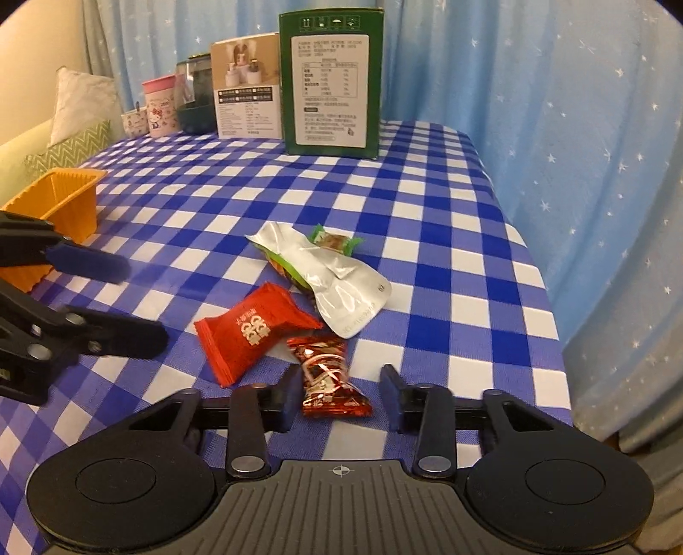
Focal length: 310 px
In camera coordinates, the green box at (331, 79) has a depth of 0.327 m.
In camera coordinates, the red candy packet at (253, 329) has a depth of 0.171 m.
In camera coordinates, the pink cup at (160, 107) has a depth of 0.523 m.
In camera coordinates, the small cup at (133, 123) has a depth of 0.561 m.
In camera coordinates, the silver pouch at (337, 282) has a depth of 0.205 m.
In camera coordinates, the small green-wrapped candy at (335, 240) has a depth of 0.246 m.
